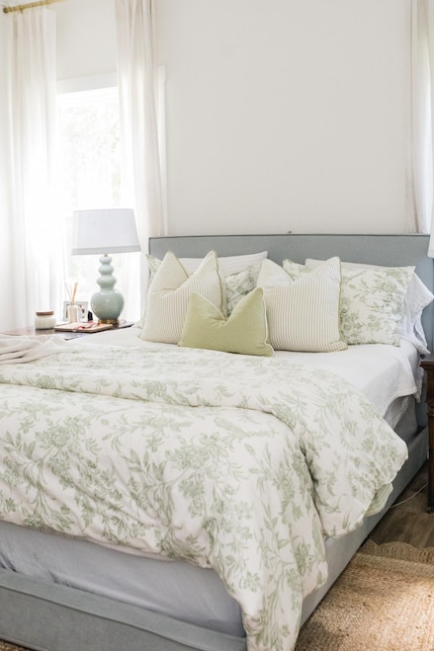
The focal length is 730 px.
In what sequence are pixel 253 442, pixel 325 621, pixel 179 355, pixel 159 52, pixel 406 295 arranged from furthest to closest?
pixel 159 52, pixel 406 295, pixel 179 355, pixel 325 621, pixel 253 442

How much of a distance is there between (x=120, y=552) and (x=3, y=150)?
12.1ft

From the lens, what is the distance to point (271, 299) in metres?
3.42

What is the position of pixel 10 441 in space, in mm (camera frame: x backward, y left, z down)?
(-2188, 617, 345)

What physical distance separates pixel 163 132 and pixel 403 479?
254 cm

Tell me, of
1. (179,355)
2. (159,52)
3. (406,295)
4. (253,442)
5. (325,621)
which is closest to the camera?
(253,442)

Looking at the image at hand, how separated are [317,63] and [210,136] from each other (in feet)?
2.56

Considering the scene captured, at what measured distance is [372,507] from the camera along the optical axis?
2.38 metres

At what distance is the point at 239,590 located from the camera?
5.71 ft

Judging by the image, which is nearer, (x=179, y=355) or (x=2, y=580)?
(x=2, y=580)

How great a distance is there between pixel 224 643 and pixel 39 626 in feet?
1.99

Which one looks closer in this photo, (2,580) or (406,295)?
(2,580)

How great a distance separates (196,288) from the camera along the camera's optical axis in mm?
3696

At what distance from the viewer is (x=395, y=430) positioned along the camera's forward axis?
324cm

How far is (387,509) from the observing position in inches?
125

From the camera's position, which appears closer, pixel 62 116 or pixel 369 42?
pixel 369 42

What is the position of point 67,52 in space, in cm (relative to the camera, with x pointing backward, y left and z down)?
(-485, 101, -184)

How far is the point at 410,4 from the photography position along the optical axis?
3730mm

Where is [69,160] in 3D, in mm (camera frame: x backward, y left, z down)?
(-5010, 1020, -1145)

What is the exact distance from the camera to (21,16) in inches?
193

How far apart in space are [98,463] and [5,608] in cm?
56

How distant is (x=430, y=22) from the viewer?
364cm

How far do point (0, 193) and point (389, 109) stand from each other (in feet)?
8.82
